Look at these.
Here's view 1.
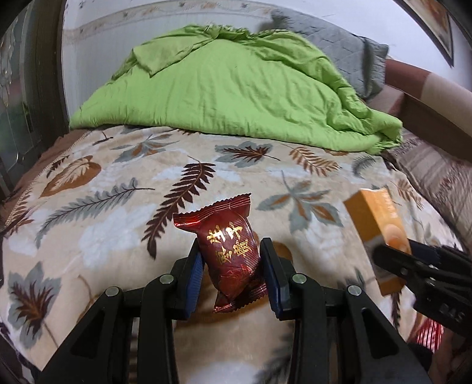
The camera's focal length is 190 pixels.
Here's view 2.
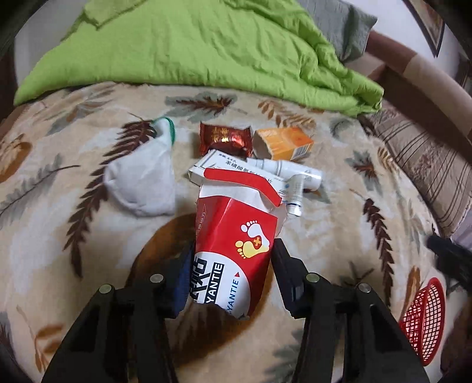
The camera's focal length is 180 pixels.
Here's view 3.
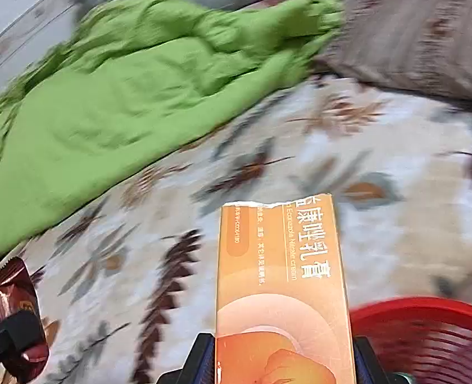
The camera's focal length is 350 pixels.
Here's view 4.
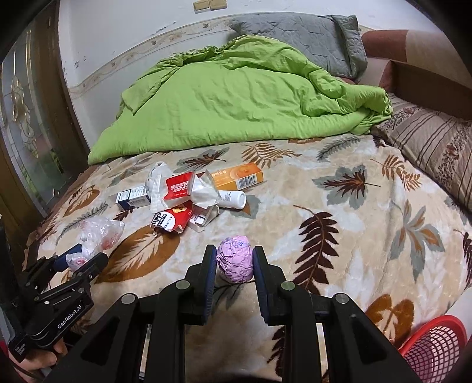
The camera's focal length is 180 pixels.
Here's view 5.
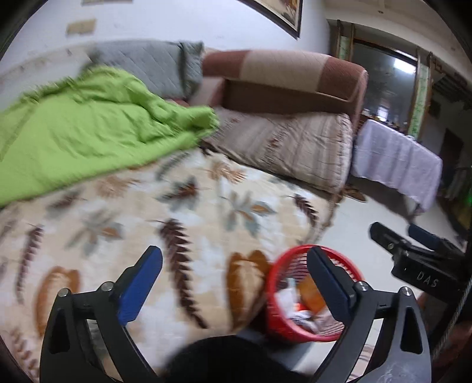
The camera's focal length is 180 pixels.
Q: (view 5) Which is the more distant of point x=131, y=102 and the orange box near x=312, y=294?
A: point x=131, y=102
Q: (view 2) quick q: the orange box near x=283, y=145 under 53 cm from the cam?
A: yep
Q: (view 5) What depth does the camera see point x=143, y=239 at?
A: 31.4 cm
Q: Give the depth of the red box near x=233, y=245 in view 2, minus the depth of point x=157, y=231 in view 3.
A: -38.1 cm
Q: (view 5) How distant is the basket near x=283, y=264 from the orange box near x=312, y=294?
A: 10.8 cm
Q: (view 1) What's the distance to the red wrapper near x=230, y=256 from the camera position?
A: 9.7 cm
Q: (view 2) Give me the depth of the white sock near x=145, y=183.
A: 12.7 cm
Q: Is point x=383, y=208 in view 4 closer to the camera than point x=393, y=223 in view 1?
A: nope
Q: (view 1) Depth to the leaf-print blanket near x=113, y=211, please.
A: 24.5 cm
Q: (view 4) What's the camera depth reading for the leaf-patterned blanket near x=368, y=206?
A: 24.9 cm
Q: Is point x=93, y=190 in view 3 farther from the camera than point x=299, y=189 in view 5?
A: yep
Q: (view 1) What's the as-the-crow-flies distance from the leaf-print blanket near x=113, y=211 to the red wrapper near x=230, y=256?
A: 24.0 cm
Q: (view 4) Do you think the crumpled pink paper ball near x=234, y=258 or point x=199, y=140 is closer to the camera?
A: the crumpled pink paper ball near x=234, y=258
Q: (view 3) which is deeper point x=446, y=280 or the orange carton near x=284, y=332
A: point x=446, y=280
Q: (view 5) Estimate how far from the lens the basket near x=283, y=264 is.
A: 32.3 cm
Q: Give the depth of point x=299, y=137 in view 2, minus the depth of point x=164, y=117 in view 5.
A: -39.4 cm
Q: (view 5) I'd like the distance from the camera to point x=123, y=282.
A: 6.8 cm
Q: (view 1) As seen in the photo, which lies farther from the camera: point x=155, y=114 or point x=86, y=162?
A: point x=155, y=114
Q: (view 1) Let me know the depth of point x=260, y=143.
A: 50.2 cm
